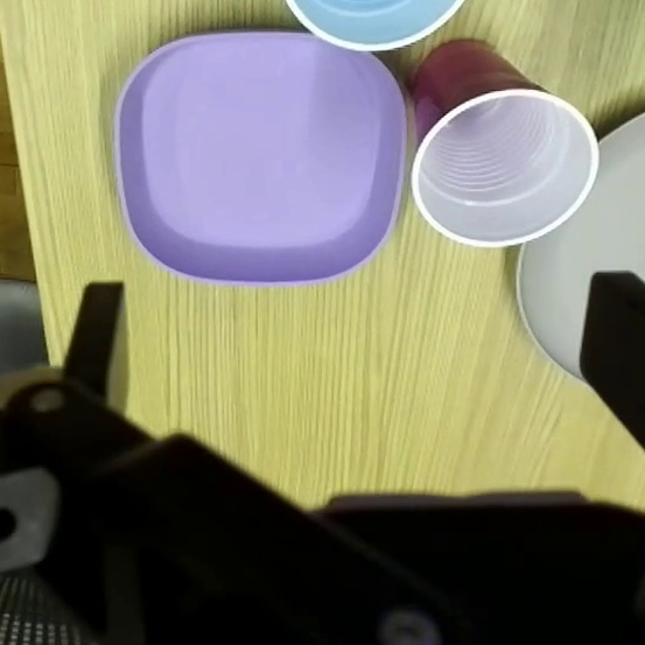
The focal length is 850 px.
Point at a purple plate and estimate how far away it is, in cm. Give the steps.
Location: (259, 112)
Opposite edges: (116, 158), (406, 158)
Size in the image = 406 - 116 = 290 px
Actual size ≈ 19.1 cm
Depth = focal length × actual size / size in the image = 850 × 19.1 / 290 = 56.0 cm
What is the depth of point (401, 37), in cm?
42.5
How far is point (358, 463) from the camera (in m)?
0.715
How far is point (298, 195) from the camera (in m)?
0.585
